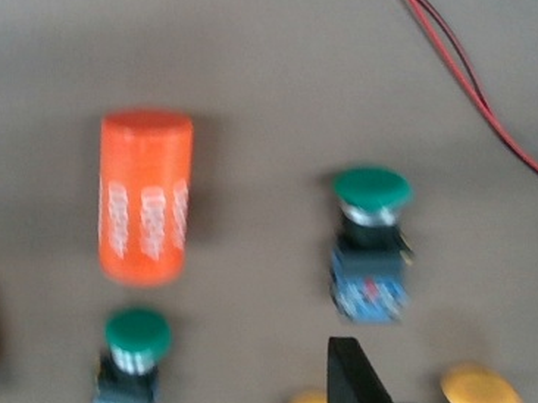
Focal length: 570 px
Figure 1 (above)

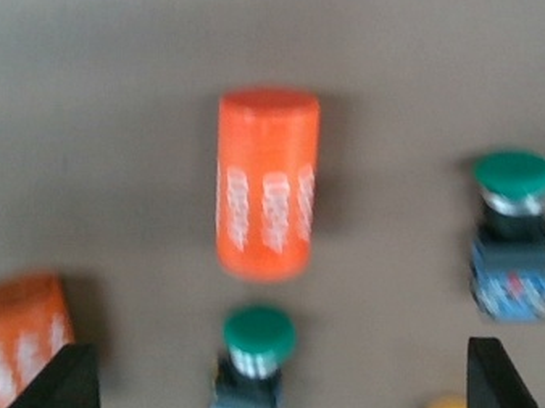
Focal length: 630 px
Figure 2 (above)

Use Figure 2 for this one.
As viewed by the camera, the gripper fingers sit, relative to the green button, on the left.
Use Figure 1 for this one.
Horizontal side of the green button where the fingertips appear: left
